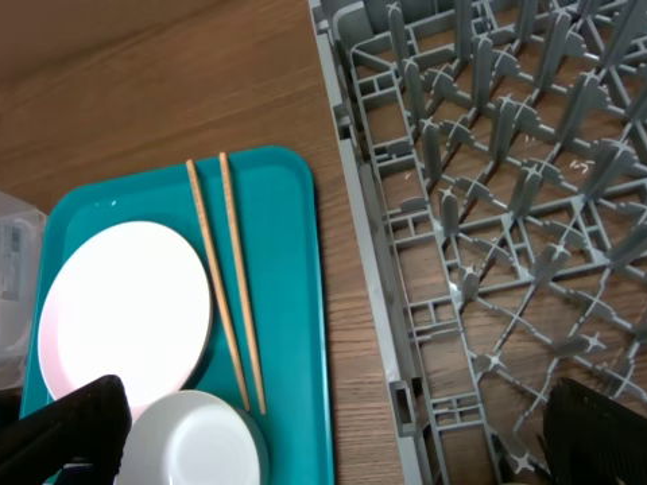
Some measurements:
The scene depth at pixel [146, 152] is 0.484 metres.
The distance from the camera to pixel [380, 144] is 0.381 metres.
Pixel [299, 34] appears at a camera distance of 0.468 metres.
Between pixel [299, 34] and pixel [146, 152], the distance is 0.211 metres.
Measured in 3D, the distance from pixel [12, 49] to pixel [507, 167] is 0.599 metres.
In this image, the depth of pixel [80, 130] is roughly 0.526 metres.
As for pixel [12, 49] and pixel [309, 398], the farther away is pixel [12, 49].
The actual distance between pixel [309, 398] and pixel [380, 144] is close to 0.221 metres.
